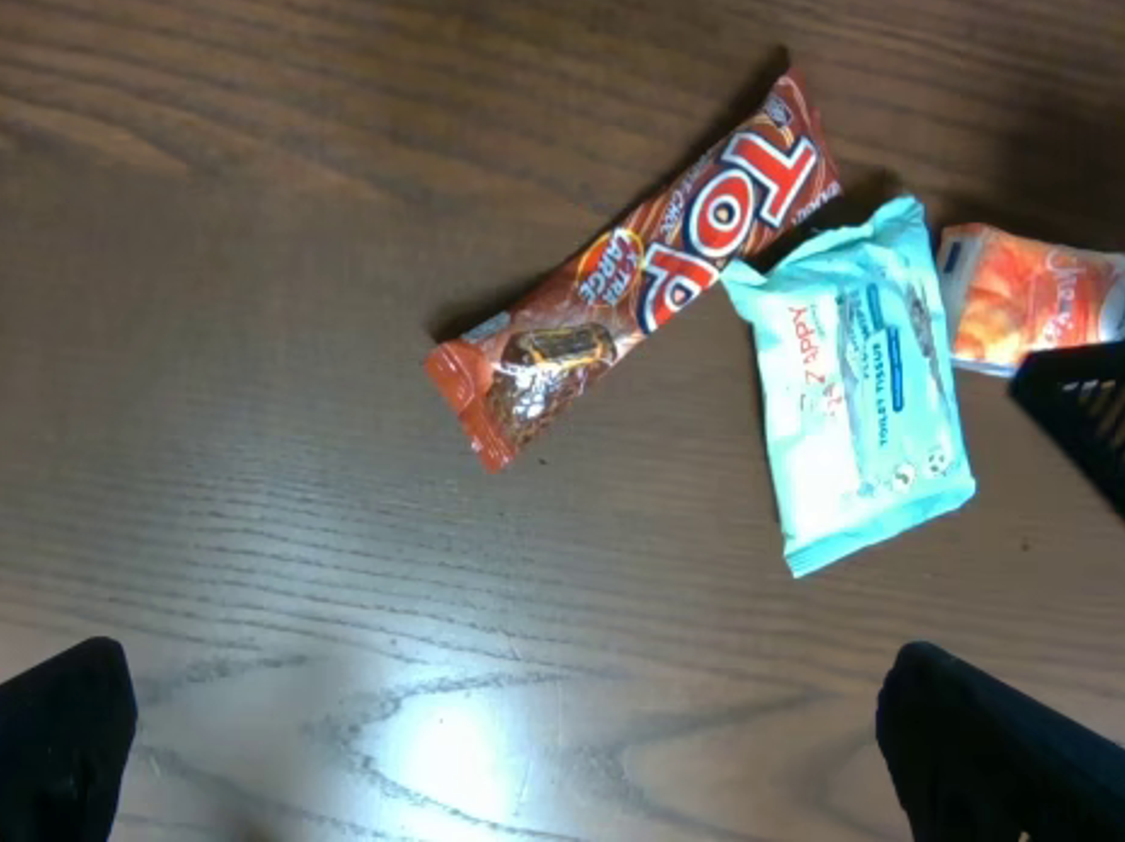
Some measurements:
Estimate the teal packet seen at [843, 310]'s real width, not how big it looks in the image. Around 2.6 in, I'd say.
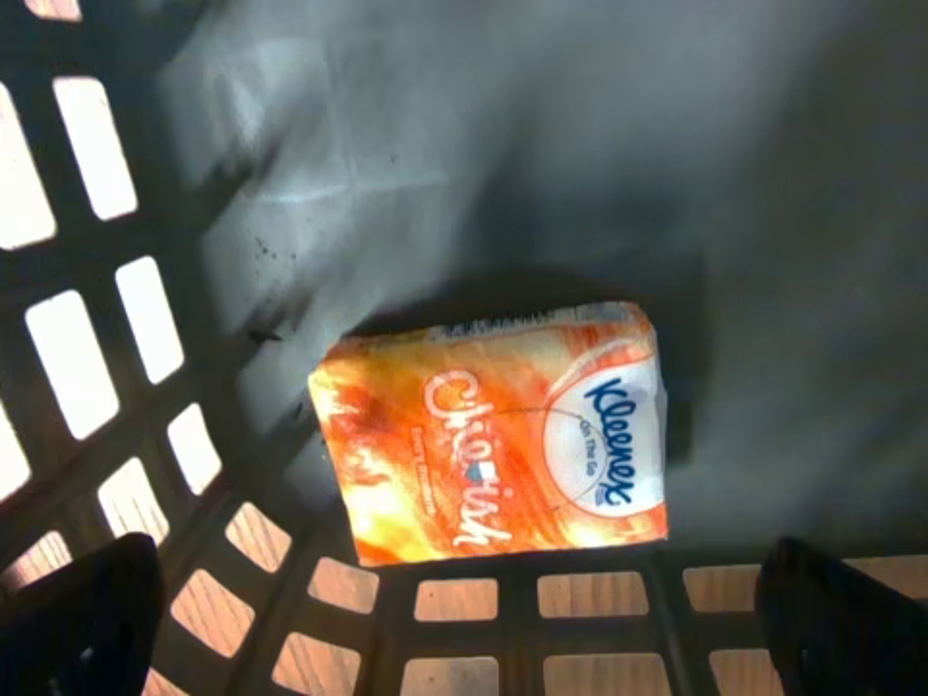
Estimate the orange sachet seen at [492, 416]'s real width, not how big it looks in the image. Around 2.8 in, I'd say.
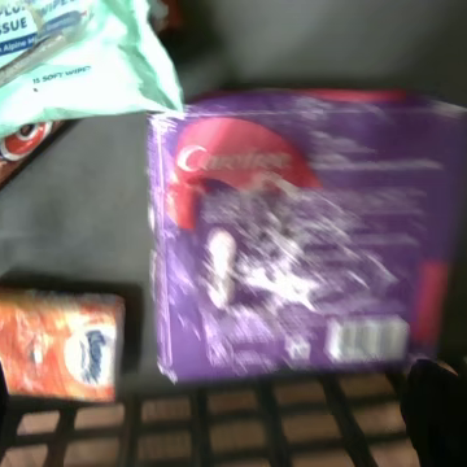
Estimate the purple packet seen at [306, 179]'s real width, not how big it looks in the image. Around 4.8 in, I'd say.
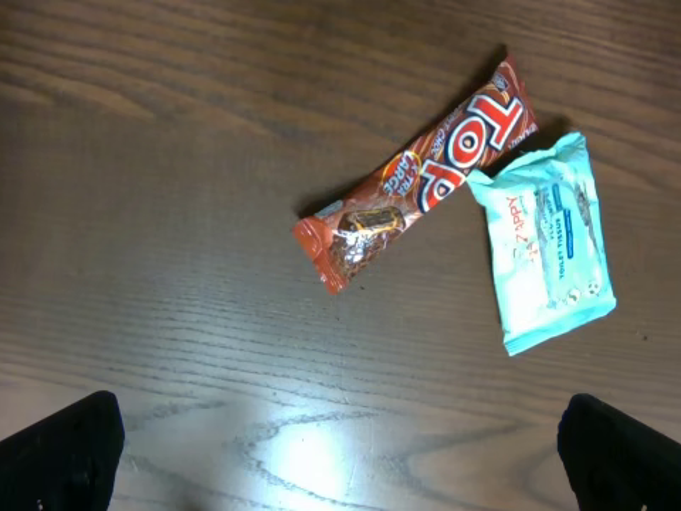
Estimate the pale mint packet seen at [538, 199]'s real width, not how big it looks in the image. Around 2.7 in, I'd say.
